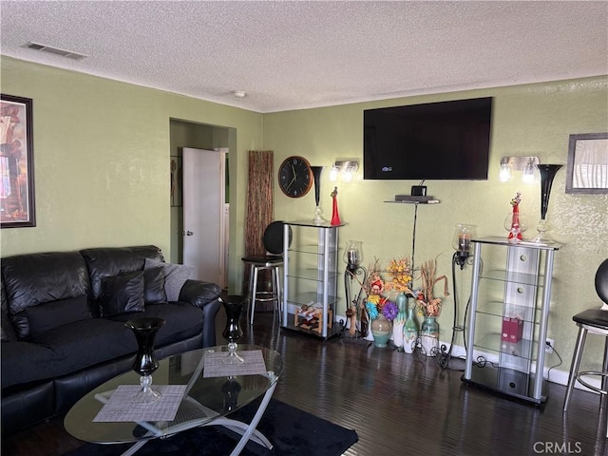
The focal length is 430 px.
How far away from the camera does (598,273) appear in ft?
9.68

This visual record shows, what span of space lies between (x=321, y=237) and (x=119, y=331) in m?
2.29

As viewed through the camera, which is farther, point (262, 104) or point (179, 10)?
point (262, 104)

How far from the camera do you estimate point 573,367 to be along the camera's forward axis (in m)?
3.02

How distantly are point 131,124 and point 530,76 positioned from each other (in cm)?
345

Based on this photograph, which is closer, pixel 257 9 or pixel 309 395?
pixel 257 9

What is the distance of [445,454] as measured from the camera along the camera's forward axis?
2494 millimetres

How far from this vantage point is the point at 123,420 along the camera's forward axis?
1.95 metres

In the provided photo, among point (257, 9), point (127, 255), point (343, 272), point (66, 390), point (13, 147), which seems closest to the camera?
point (257, 9)

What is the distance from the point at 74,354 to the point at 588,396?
3.66 m

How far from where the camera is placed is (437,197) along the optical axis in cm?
405

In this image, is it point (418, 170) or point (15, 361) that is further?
point (418, 170)

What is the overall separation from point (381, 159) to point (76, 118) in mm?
2761

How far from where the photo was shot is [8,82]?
3.19 m

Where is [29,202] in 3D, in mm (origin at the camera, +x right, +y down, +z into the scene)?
(-2122, -195, 3352)

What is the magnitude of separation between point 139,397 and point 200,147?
435cm

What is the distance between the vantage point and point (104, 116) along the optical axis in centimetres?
382

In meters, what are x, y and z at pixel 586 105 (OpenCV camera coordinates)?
(2.15, -0.93, 3.29)

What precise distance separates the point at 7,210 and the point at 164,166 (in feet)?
4.81

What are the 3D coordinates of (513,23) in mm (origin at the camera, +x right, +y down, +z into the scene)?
(1156, -1130, 2389)

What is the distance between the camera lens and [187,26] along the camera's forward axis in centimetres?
254

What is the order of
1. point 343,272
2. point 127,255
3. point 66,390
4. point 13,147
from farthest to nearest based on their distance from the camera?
point 343,272
point 127,255
point 13,147
point 66,390

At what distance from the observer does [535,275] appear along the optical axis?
350cm
